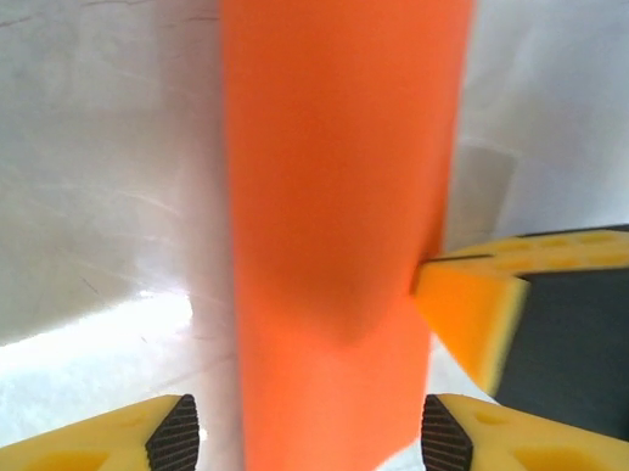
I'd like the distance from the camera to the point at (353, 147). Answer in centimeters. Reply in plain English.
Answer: The depth is 12.1 cm.
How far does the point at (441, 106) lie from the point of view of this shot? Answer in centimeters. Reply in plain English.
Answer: It's roughly 13.2 cm from the lens.
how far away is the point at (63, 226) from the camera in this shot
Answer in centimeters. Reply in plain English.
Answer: Depth: 9.4 cm.
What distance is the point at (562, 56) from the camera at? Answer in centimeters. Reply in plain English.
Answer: 15.4 cm or so.
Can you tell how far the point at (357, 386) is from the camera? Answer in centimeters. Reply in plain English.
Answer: It's roughly 15.7 cm from the lens.
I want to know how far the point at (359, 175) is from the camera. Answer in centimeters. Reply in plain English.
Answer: It's about 12.5 cm away.
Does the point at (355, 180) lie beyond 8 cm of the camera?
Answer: yes
